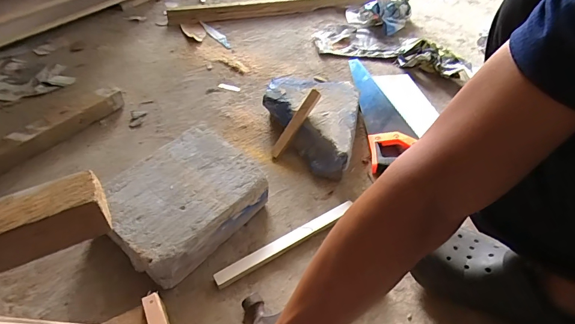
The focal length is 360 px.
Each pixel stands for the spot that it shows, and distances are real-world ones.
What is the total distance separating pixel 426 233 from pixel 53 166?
70.3 centimetres

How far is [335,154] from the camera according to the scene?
66.6cm

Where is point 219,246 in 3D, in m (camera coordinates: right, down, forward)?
(-0.112, 0.140, 0.591)

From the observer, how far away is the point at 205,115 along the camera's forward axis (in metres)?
0.83

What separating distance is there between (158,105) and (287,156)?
0.34 meters

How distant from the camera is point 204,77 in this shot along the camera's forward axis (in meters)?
0.93

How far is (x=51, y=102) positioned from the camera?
84.6cm

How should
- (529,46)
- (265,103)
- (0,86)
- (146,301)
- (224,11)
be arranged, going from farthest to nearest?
(224,11)
(0,86)
(265,103)
(146,301)
(529,46)

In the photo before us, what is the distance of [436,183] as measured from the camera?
267mm

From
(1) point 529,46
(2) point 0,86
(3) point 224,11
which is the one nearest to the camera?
(1) point 529,46

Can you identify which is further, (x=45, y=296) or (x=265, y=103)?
(x=265, y=103)

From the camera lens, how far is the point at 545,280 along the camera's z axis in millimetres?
460

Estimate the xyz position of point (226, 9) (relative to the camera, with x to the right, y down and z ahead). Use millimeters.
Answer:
(-203, -506, 1186)

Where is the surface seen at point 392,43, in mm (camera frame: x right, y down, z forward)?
(328, -369, 1112)

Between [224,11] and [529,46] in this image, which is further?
[224,11]

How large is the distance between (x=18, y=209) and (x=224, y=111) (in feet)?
1.92

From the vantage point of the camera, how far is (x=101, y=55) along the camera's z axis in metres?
1.01

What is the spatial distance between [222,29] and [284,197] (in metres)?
0.69

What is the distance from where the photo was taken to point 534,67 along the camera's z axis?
23.1 cm

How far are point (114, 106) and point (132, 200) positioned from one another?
1.103 ft

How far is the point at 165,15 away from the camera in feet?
3.75

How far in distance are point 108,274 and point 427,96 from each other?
823 mm

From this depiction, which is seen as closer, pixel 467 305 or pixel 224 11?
pixel 467 305
